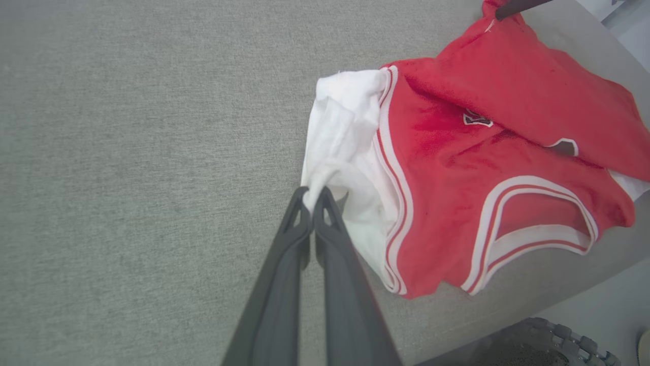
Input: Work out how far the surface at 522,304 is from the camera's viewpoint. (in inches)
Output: 8.2 in.
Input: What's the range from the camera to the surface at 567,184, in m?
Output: 0.231 m.
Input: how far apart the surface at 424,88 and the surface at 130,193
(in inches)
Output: 9.2 in.
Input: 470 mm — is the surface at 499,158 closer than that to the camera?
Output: Yes.
